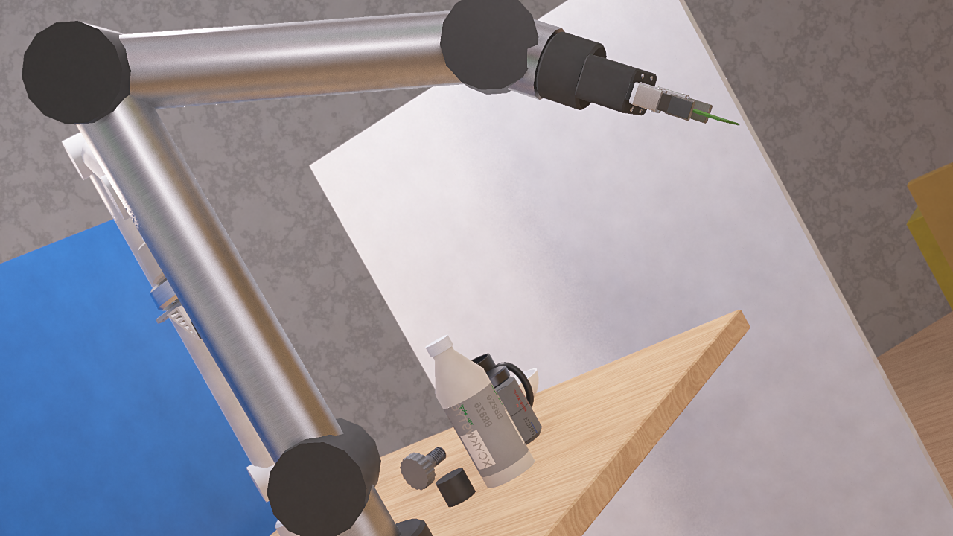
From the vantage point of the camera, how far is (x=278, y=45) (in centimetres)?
122.7

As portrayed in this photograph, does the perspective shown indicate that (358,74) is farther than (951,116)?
No

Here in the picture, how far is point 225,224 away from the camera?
156.87 inches

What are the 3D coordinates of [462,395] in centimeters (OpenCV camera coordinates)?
(-1.6, 14.5, 138.7)

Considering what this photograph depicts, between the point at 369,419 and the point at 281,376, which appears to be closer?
the point at 281,376

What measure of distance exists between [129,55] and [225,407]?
624 mm

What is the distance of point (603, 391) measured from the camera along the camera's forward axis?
158.7cm

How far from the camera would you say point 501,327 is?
2.202 meters

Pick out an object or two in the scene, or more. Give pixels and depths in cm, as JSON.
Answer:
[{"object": "cylinder", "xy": [455, 487], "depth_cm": 141.6}, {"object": "bolt", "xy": [421, 467], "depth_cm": 158.1}]

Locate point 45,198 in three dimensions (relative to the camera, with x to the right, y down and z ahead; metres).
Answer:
(-1.378, -0.222, 3.901)

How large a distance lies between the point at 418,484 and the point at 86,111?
2.199 ft

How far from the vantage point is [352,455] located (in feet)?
3.994

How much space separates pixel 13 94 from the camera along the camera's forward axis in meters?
3.893

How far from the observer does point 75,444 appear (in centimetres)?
178.5

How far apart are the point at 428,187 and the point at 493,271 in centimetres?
18.9

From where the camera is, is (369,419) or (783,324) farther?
(369,419)

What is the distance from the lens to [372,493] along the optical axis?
1256mm

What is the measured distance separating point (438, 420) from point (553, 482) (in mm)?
2812
